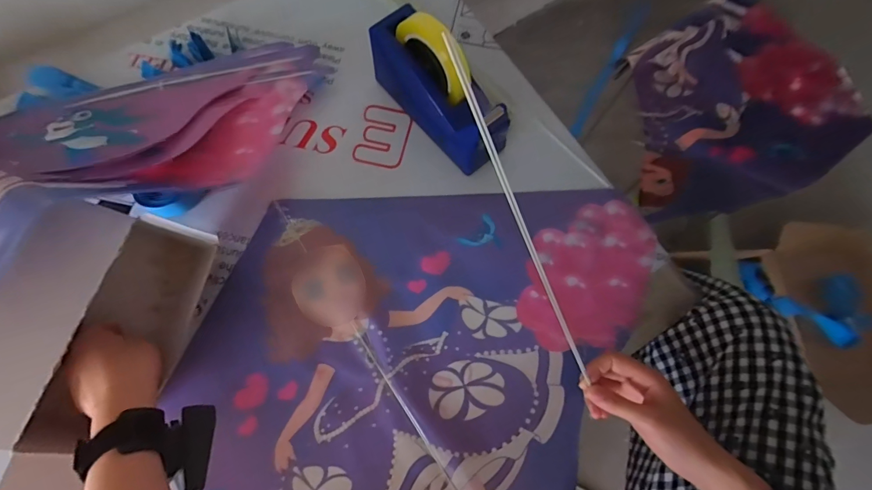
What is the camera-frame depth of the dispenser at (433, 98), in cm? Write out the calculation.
Edge pixels: (378, 21), (499, 151)
Real span parallel to the image plane ≈ 22.4 cm
Span in the image = √((499 - 378)² + (151 - 21)²) = 178 px
Focal length ≈ 390 px
Depth = focal length · real span / span in the image = 390 · 22.4 / 178 = 49.1 cm
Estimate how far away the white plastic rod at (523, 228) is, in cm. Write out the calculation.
Edge pixels: (444, 30), (586, 382)
Real span parallel to the image plane ≈ 29.1 cm
Span in the image = √((586 - 444)² + (382 - 30)²) = 380 px
Depth = focal length · real span / span in the image = 390 · 29.1 / 380 = 29.9 cm
